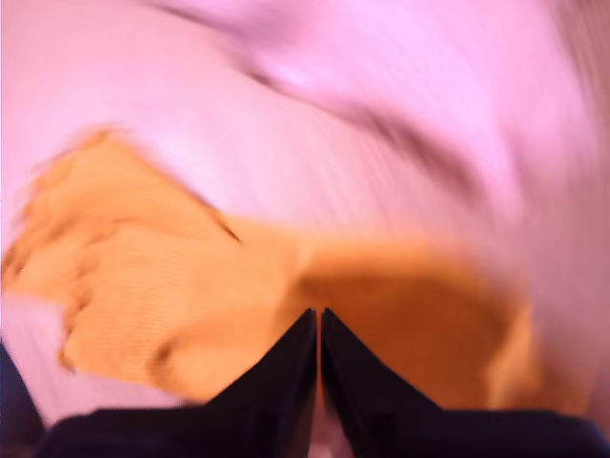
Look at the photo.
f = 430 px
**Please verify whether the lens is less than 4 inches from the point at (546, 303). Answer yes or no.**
no

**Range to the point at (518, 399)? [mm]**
It's 214 millimetres away.

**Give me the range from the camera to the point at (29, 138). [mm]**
Looks like 187 millimetres.

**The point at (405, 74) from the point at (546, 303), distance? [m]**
It's about 0.133 metres.

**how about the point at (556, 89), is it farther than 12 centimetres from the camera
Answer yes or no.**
yes

